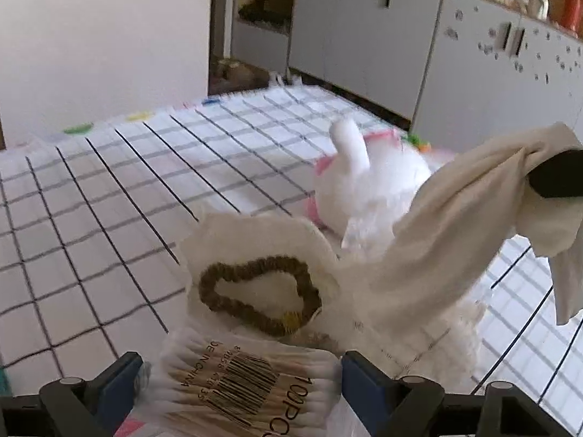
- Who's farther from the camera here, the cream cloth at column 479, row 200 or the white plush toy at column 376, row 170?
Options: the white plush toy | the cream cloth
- the white plush toy
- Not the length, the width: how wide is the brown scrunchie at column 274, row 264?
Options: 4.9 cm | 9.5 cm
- 4.9 cm
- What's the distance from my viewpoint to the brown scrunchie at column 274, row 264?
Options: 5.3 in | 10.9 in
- 10.9 in
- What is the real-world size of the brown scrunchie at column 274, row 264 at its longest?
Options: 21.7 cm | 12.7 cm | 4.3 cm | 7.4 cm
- 7.4 cm
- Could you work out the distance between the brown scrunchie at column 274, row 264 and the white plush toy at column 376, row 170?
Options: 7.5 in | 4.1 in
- 4.1 in
